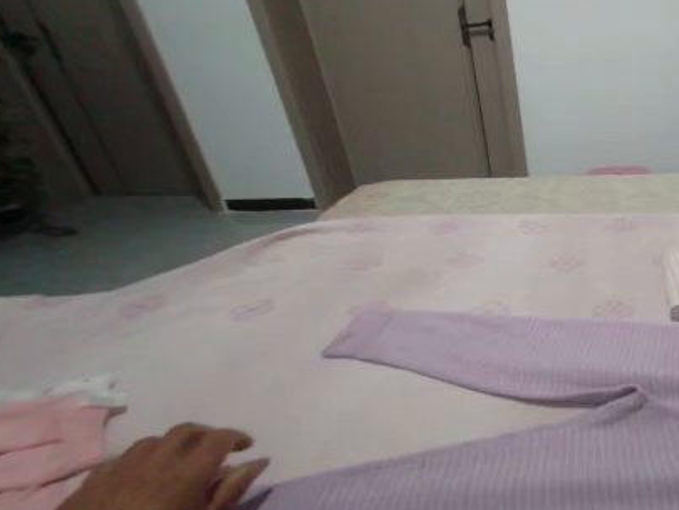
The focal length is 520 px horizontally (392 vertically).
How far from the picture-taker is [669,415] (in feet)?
1.311

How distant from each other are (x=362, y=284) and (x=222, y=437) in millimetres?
336

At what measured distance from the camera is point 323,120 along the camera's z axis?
7.752 feet

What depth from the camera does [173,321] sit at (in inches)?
32.29

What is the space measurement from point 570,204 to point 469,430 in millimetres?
579

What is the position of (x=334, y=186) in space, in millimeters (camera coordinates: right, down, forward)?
(-28, -396, 2545)

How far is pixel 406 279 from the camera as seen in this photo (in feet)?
2.513

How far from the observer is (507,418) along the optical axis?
46.9 cm

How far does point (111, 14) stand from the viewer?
2.384m

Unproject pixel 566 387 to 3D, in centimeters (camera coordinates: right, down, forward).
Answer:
(19.1, 16.5, 47.0)

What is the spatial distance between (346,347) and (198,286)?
32.2 centimetres

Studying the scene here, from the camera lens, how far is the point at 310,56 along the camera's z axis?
220.0cm

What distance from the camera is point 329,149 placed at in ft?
7.921

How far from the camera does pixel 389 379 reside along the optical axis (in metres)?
0.578

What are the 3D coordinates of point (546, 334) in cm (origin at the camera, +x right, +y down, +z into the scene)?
(20.8, 12.2, 56.1)
